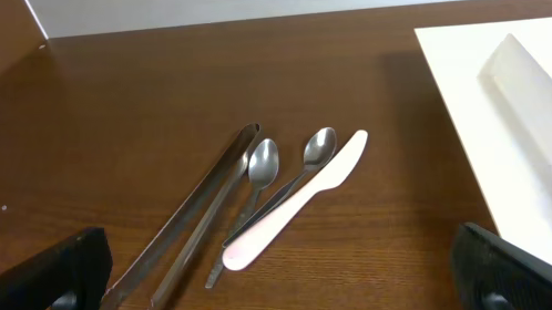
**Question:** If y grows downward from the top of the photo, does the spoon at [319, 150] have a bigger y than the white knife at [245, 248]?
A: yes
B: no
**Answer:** B

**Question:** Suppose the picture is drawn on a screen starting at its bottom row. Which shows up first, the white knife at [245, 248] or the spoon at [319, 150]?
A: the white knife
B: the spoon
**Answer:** A

